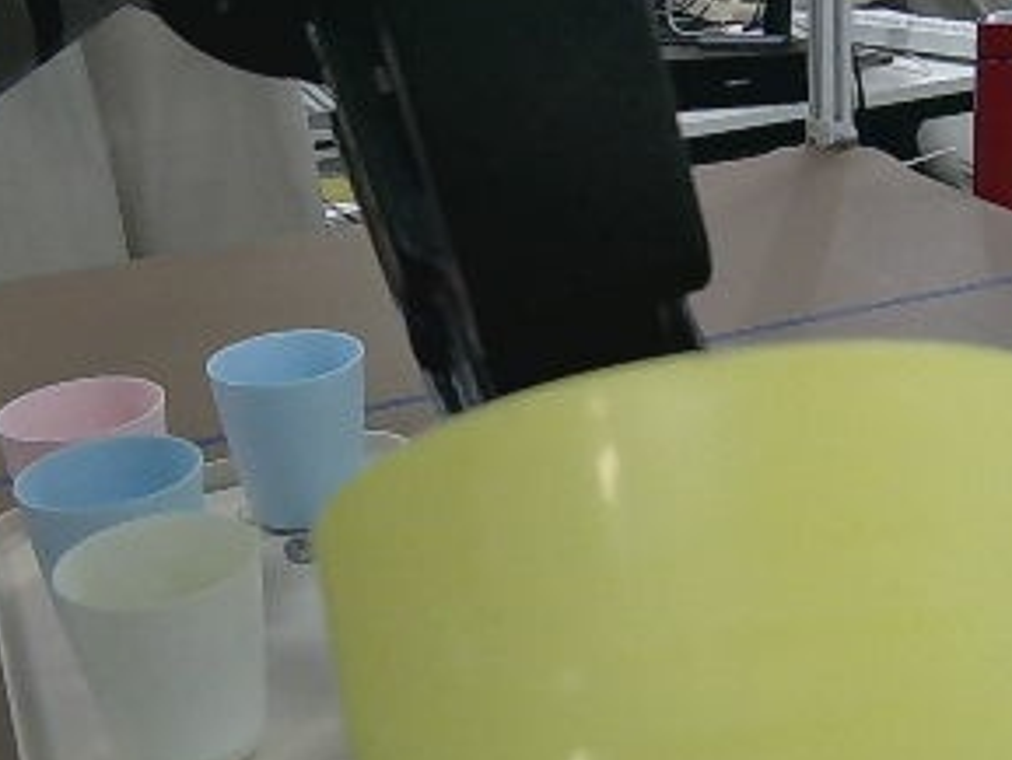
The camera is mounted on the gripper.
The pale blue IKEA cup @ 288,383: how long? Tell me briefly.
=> 4.1in end to end.
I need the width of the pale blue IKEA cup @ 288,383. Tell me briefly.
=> Probably around 2.6in.
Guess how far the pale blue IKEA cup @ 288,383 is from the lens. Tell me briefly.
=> 30.3in, roughly.
